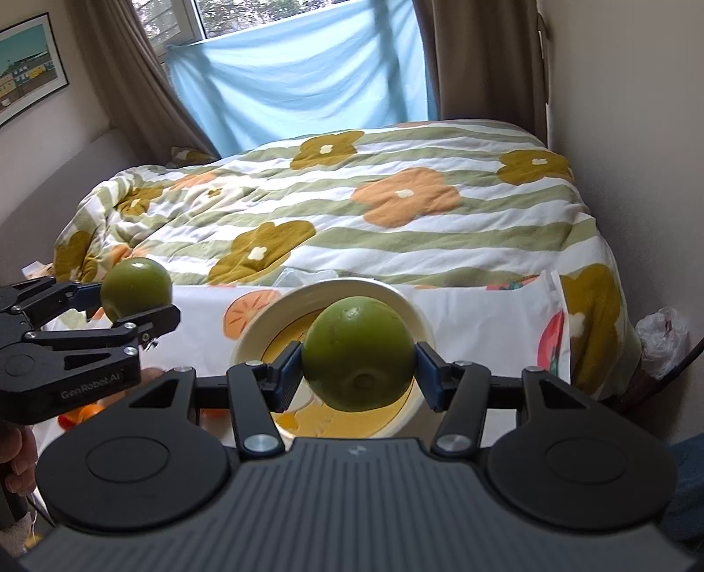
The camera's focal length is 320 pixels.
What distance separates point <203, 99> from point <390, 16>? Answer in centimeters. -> around 106.4 cm
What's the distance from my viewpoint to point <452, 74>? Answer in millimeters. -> around 1140 mm
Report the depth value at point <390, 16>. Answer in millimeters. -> around 1138 mm
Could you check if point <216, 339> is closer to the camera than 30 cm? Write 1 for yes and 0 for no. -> 0
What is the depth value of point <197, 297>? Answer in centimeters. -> around 45.4 cm
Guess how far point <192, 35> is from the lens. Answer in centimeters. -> around 122.9 cm
